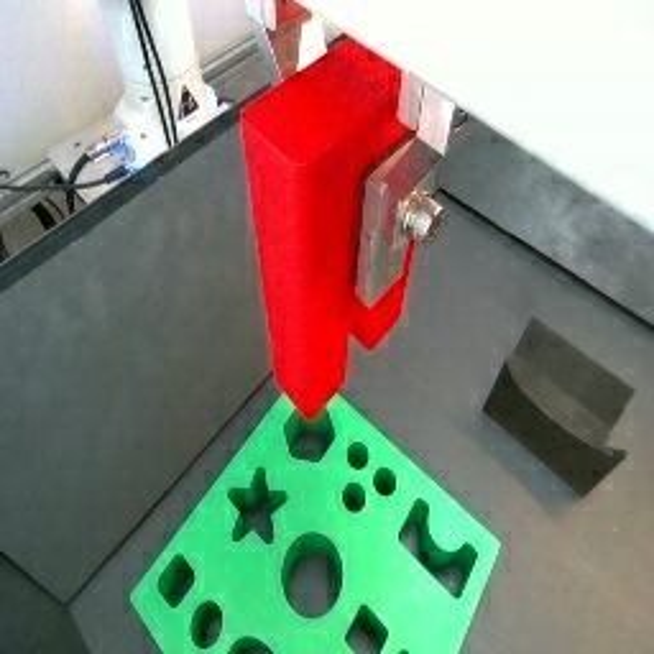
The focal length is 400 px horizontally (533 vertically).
How far apart are pixel (x=599, y=473) and the green board near (x=320, y=550) in real space, point to point? (in cm) Just the number. 27.6
